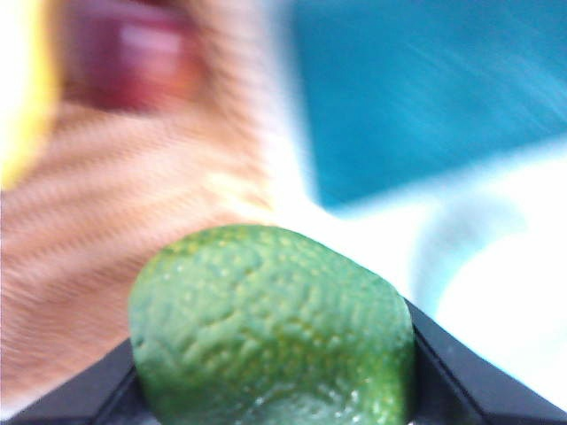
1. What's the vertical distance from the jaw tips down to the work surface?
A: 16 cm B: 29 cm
A
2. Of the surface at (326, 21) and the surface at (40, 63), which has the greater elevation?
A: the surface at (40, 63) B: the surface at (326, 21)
A
